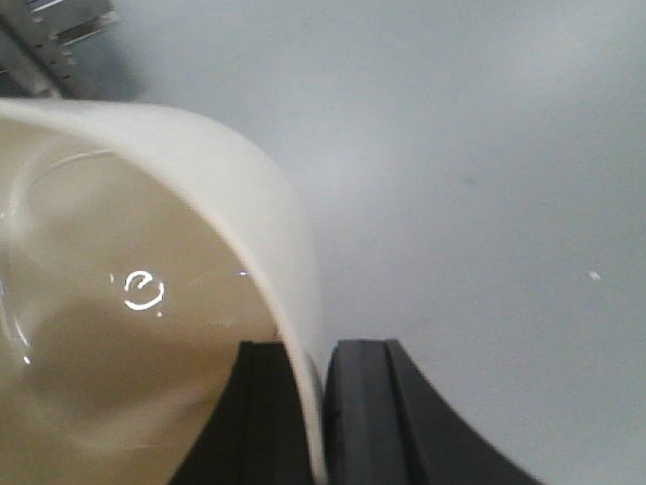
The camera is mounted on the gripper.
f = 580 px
Report the depth value at the white bin at (119, 315). Give it in m. Answer: 0.18 metres.
The spot at pixel (293, 341) vs the spot at pixel (188, 262): is the first one nearer the camera? Reply YES or NO. Answer: YES.
The spot at pixel (487, 386): more than 3 metres from the lens or not? Reply YES or NO. Answer: NO.
